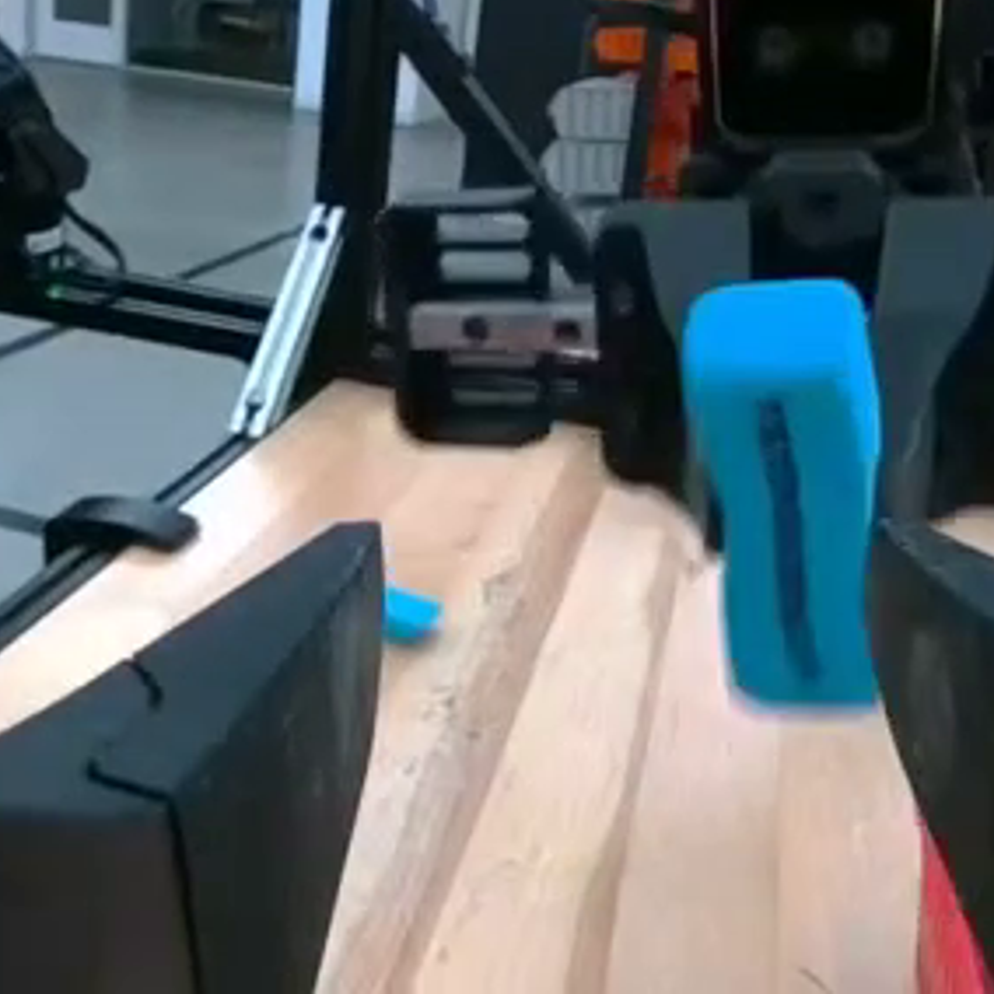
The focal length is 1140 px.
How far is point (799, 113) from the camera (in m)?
0.227
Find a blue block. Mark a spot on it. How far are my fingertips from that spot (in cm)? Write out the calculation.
Where the fingertips would meet: at (620, 561), depth ≈ 10.9 cm
Blue block: at (775, 351), depth ≈ 12.9 cm
Ahead = object depth - fingertip depth = 12.9 - 10.9 = 2.0 cm
Right of the fingertips ≈ 2.0 cm
Down from the fingertips ≈ -2.0 cm
Total distance = sqrt(ahead^2 + right^2 + down^2) = sqrt(2.0^2 + 2.0^2 + (-2.0)^2) = 3.5 cm
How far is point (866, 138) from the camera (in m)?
0.226
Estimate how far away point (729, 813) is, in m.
0.370
